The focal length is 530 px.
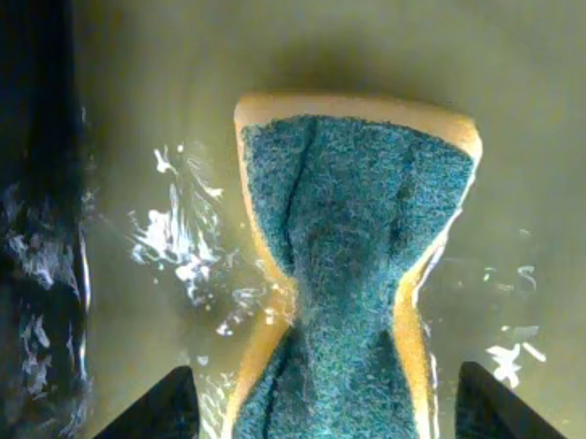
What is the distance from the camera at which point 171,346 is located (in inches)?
6.27

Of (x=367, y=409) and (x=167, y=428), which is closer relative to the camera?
(x=167, y=428)

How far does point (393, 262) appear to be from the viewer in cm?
11.5

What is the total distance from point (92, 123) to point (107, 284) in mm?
47

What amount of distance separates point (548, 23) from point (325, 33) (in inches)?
2.10

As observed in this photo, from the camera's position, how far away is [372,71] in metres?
0.129

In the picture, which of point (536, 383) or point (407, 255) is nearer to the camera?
point (407, 255)

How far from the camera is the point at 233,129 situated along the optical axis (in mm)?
139

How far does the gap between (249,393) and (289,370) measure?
1.5cm

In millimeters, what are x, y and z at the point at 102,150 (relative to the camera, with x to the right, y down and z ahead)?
(-52, -19, 147)

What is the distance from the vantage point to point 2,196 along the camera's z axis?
128 millimetres

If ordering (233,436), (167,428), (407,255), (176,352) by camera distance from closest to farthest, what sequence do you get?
(167,428)
(407,255)
(233,436)
(176,352)

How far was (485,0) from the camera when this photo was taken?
0.120m

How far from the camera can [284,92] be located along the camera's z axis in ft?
0.440

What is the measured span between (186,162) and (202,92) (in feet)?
0.063

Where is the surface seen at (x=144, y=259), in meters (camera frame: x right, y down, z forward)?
(-0.042, 0.011, 0.153)

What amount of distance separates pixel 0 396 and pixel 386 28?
13.3 cm

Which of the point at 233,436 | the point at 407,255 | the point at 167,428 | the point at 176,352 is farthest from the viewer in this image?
the point at 176,352

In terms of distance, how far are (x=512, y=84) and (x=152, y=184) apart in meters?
0.098

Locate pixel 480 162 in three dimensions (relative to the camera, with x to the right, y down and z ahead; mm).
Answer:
(48, -15, 130)

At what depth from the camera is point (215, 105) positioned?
13.8 cm

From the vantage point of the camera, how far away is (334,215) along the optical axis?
0.114m

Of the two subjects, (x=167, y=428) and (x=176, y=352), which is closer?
(x=167, y=428)
